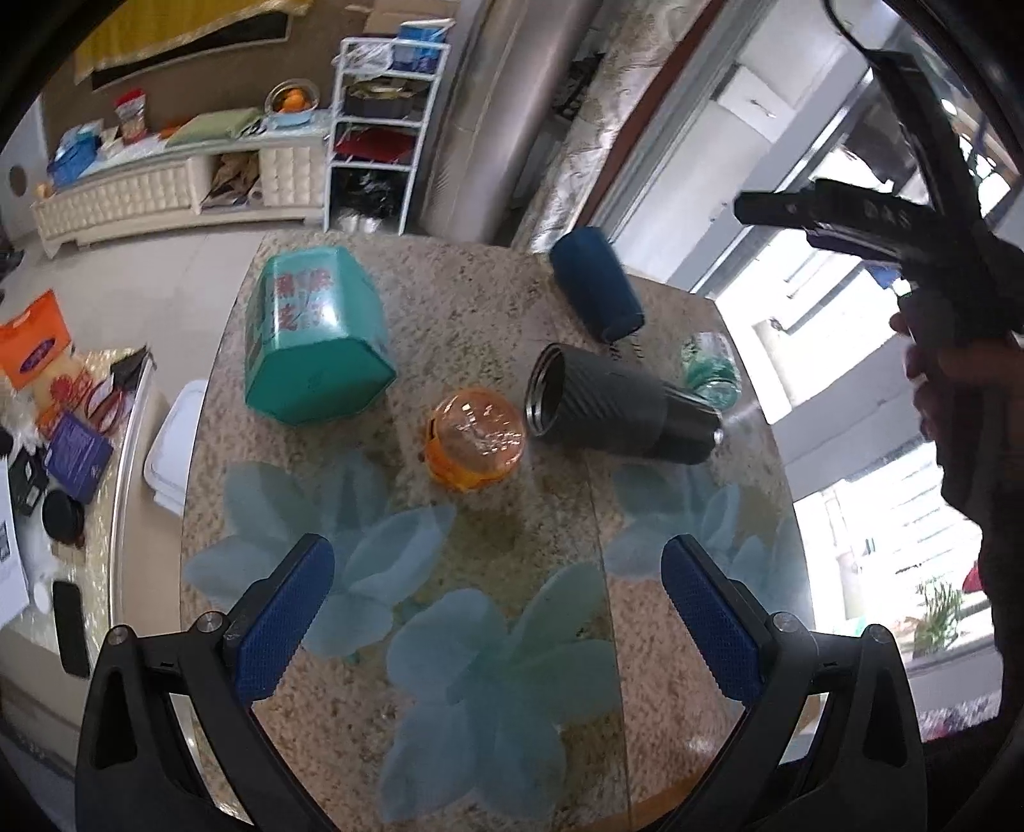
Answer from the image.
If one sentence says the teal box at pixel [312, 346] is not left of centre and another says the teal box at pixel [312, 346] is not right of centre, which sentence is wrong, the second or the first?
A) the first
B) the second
A
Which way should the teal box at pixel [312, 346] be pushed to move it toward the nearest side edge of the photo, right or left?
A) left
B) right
A
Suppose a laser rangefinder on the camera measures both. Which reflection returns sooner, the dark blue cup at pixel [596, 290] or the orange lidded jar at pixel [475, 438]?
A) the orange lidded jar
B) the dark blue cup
A
